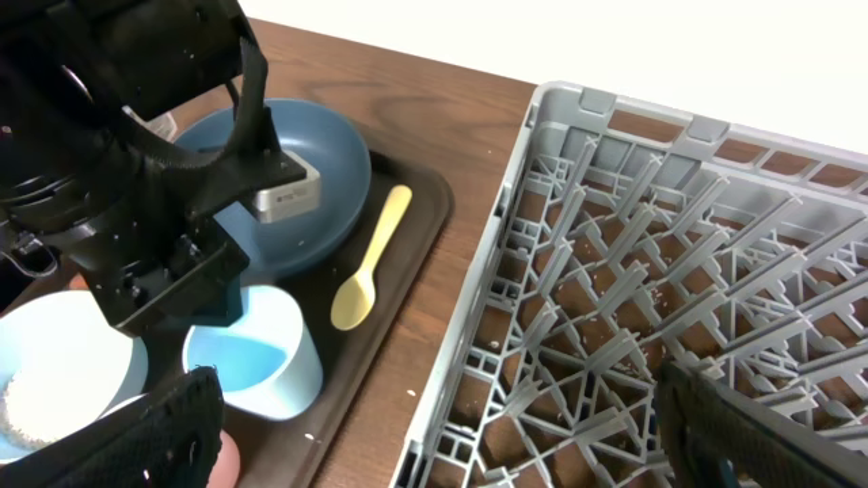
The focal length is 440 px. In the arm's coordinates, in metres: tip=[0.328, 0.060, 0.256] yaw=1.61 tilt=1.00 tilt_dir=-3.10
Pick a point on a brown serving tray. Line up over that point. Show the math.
Brown serving tray: at (281, 456)
Where the gripper would land: (432, 487)
Error right in the image ≈ -0.112 m
Error up in the image ≈ 0.020 m
Image right, in the arm's axes = (cos(yaw), sin(yaw)) = (cos(1.61), sin(1.61)) = (-0.039, 0.999)
Image up, in the arm's axes = (-sin(yaw), cos(yaw)) = (-0.999, -0.039)
Move = error right × image right + error up × image up = -0.112 × (-0.039, 0.999) + 0.020 × (-0.999, -0.039) = (-0.016, -0.113) m
New position = tip + move = (0.328, 0.060) + (-0.016, -0.113) = (0.312, -0.053) m
Distance to move = √((-0.016)² + (-0.113)²) = 0.114 m
Lined up already (within 0.02 m)? 0.114 ≥ 0.02, so no
